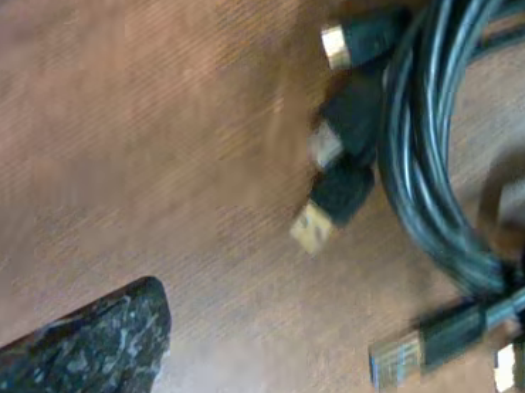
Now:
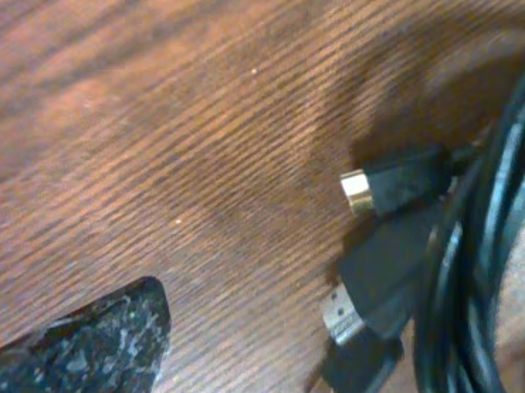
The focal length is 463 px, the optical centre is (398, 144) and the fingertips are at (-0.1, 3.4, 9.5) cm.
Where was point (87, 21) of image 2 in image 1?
out of view
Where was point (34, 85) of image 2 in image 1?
out of view
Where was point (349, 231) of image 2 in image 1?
[329, 85]
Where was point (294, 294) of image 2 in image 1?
[285, 136]
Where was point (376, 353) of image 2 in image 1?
[353, 178]
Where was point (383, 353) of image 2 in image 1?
[358, 180]
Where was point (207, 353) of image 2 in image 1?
[211, 185]
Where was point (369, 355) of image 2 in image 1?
[347, 179]
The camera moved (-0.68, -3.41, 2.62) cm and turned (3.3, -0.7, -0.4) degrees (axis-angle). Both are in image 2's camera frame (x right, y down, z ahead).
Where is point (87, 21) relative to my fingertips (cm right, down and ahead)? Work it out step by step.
Same point in image 1: out of view, so can't triangulate
Depth ≈ 11.3 cm
Right of the camera = (x - centre x) * depth / focal length = (87 - 398) * 11.3 / 463 = -7.6 cm
Down from the camera = (y - centre y) * depth / focal length = (21 - 144) * 11.3 / 463 = -3.0 cm
From the fingertips = (right, down, depth) - fingertips = (-7.6, -3.0, 11.3) - (-0.1, 3.4, 9.5) = (-7.5, -6.4, 1.8) cm
Between the fingers? no
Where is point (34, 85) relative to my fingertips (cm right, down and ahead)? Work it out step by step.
Same point in image 1: out of view, so can't triangulate
Depth ≈ 11.2 cm
Right of the camera = (x - centre x) * depth / focal length = (34 - 398) * 11.2 / 463 = -8.8 cm
Down from the camera = (y - centre y) * depth / focal length = (85 - 144) * 11.2 / 463 = -1.4 cm
From the fingertips = (right, down, depth) - fingertips = (-8.8, -1.4, 11.2) - (-0.1, 3.4, 9.5) = (-8.7, -4.8, 1.7) cm
Between the fingers? no
